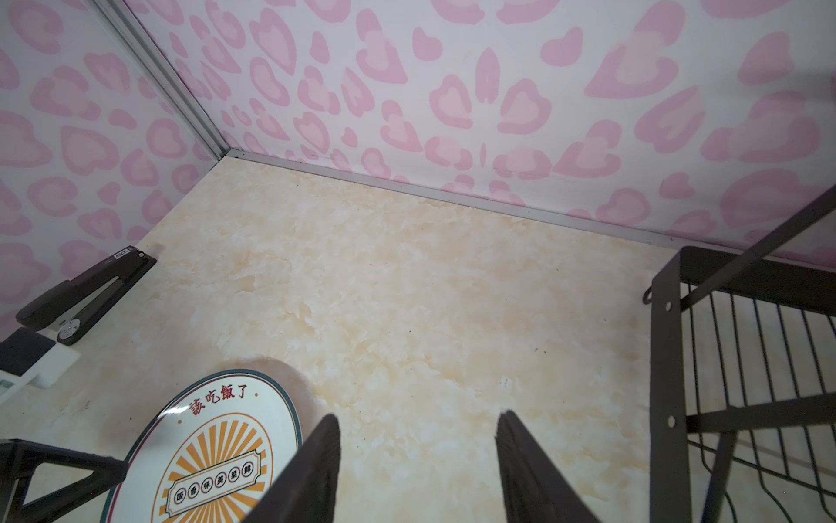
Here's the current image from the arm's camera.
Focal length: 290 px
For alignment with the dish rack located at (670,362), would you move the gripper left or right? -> right
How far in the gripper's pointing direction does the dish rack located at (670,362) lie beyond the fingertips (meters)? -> 0.115
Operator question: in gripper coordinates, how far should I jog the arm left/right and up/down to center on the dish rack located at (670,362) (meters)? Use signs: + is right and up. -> 0.211, -0.087
